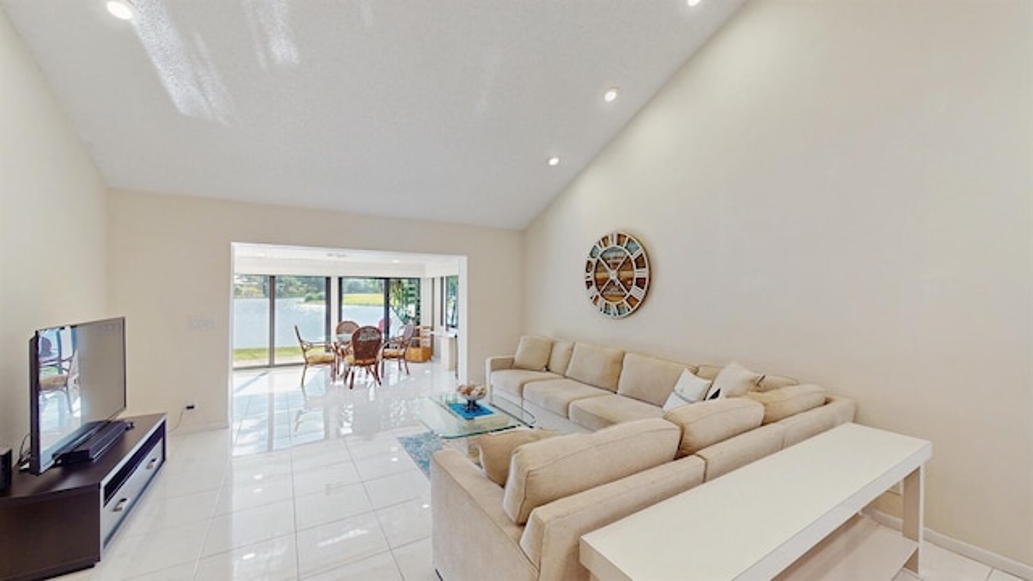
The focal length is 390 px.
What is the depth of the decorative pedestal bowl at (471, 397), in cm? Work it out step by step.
Edges: (456, 392), (486, 392)
Physical size ≈ 27.6 cm
Size in pixels = 486 - 456 = 30 px
Distance = focal length * physical size / size in pixels = 390 * 27.6 / 30 = 358.8 cm
